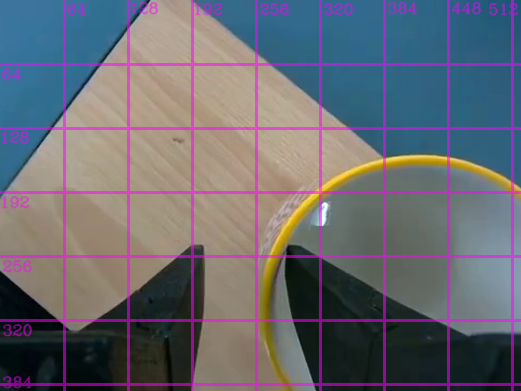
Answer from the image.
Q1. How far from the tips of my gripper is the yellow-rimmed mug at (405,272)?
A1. About 3.0 in straight-line.

